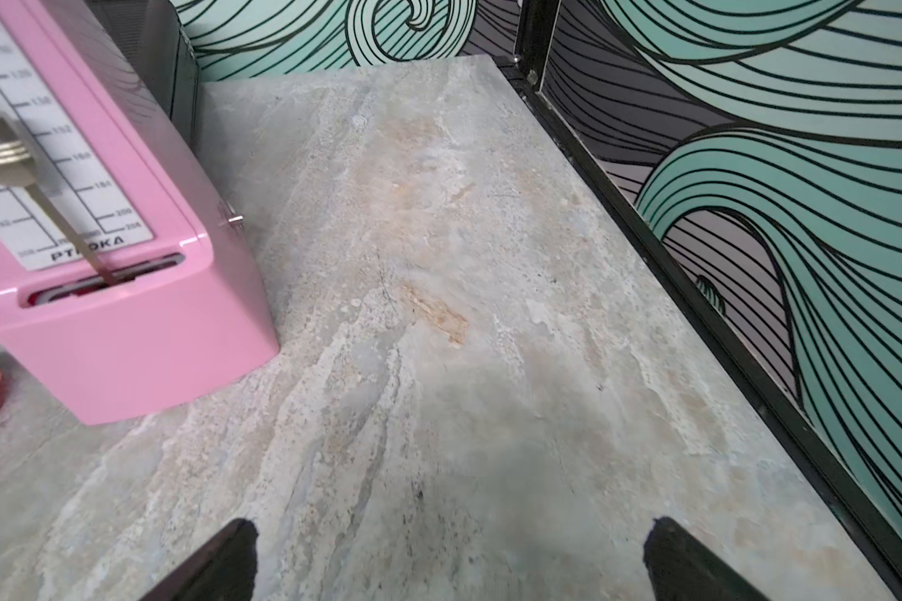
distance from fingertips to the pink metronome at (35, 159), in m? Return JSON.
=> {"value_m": 0.176}
